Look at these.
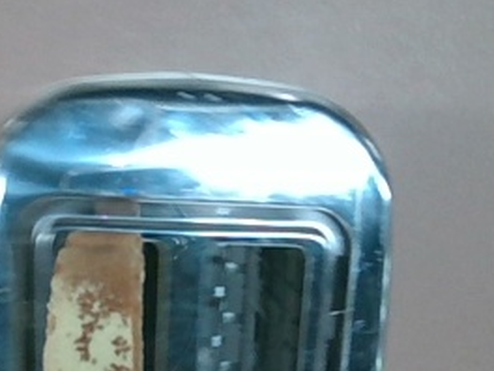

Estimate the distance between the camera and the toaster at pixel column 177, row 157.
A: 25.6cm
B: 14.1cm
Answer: A
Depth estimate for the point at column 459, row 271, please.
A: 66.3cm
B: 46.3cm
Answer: B
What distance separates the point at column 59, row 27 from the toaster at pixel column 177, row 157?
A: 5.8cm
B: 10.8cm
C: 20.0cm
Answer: C
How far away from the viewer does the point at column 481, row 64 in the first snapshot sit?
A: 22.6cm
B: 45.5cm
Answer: B
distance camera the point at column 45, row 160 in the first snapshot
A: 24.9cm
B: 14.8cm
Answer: A
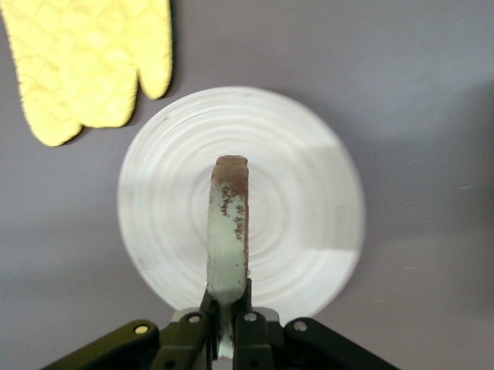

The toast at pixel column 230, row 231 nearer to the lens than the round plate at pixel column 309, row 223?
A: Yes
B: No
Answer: A
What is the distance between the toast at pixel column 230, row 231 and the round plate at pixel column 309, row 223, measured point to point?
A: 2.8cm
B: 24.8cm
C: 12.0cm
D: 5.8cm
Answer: B
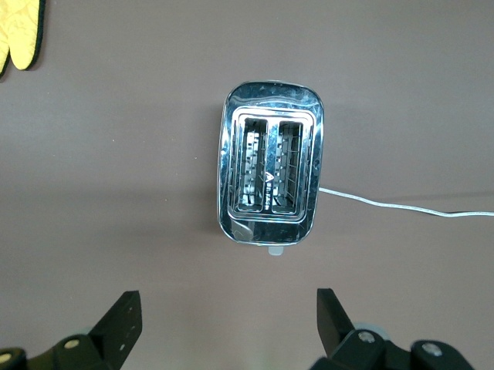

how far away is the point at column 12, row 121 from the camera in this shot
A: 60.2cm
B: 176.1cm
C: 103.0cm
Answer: A
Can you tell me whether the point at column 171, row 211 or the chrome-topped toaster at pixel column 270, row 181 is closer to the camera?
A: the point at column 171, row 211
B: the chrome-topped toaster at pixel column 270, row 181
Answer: B
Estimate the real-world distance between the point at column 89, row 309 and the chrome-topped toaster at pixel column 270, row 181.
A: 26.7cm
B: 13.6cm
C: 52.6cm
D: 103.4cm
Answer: C
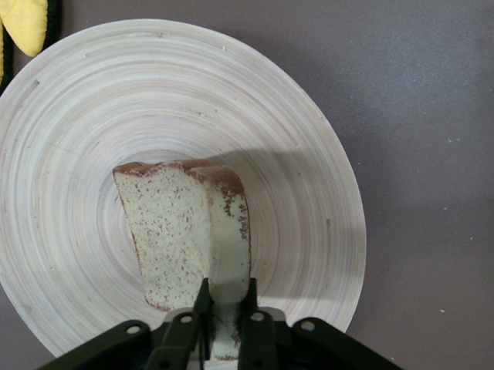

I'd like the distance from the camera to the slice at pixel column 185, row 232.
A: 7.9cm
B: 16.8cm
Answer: B
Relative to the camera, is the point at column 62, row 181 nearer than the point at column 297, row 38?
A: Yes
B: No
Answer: B
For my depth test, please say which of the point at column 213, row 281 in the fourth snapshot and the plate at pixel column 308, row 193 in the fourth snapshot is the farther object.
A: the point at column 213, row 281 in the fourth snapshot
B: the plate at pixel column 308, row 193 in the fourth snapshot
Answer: B
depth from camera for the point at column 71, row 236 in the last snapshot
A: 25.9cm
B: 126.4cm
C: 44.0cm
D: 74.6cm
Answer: A
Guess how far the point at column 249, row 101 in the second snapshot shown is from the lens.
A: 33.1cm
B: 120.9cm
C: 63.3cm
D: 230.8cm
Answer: A
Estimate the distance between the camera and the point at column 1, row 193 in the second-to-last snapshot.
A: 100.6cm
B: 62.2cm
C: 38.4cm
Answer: B
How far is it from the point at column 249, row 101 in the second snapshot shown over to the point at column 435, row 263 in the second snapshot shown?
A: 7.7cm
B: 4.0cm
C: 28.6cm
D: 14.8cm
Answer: C
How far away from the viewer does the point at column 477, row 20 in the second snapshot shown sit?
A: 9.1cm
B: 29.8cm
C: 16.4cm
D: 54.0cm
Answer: B
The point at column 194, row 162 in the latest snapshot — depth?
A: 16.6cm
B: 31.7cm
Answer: A
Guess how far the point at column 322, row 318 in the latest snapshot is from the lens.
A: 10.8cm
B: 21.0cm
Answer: B
